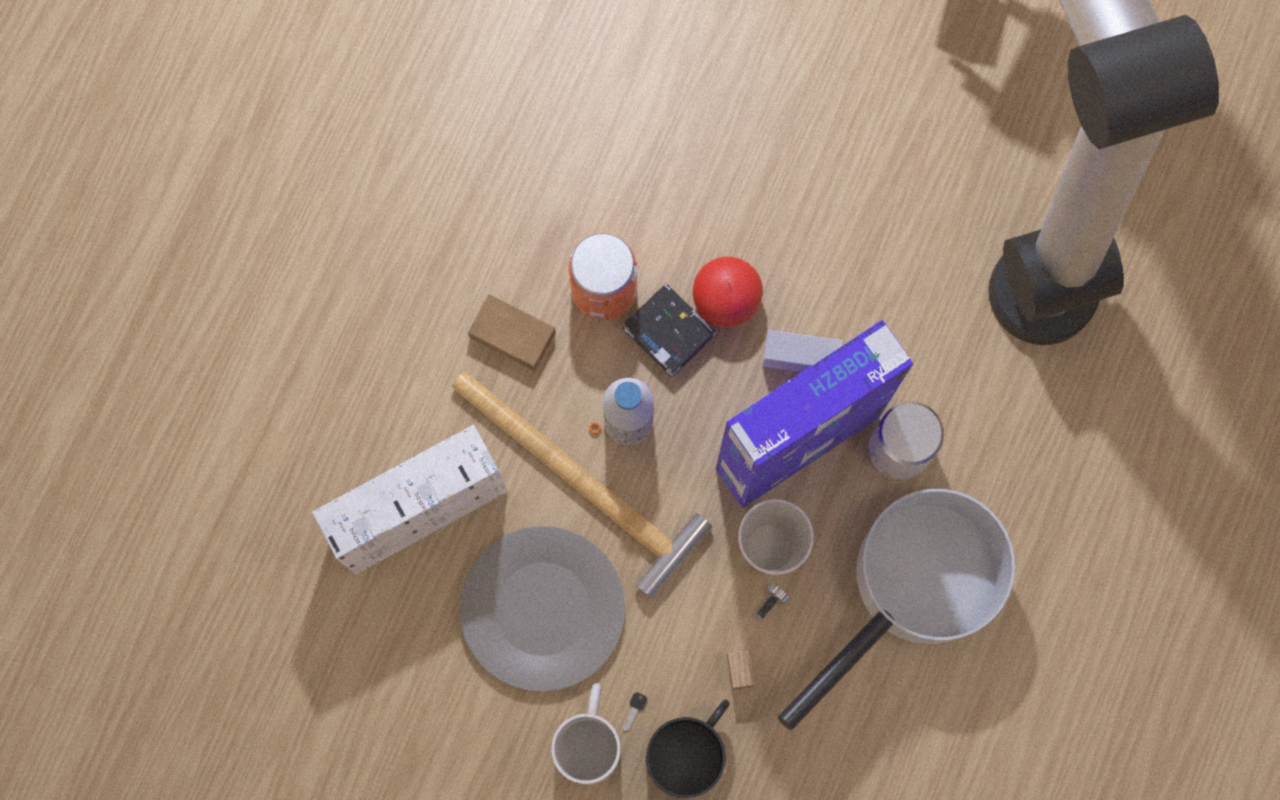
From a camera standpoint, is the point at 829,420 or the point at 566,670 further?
the point at 566,670

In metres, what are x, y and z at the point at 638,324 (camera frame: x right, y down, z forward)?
(-0.002, -0.089, 2.433)

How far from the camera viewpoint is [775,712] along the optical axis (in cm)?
237.6

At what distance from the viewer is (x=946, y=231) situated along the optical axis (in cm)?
248.5

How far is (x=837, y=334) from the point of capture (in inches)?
96.87

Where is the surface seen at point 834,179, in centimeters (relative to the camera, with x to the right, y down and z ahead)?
(23.5, -26.6, 249.7)

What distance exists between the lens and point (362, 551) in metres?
2.290

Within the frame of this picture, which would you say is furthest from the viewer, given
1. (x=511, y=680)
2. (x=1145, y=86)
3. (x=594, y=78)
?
(x=594, y=78)

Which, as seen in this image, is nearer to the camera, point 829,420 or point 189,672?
point 829,420

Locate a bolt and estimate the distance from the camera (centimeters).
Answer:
(772,600), 238.2 centimeters

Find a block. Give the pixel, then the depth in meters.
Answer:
[796,350], 2.413 meters

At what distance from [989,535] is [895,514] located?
111 millimetres

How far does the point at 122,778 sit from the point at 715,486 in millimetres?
758

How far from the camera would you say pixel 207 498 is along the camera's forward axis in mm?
2422

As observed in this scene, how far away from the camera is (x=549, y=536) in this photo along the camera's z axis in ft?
7.878

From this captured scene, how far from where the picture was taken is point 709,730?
231.5cm

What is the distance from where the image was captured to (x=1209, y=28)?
8.314ft

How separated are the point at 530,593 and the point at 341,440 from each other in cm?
28.8

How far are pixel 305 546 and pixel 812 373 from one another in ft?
2.174
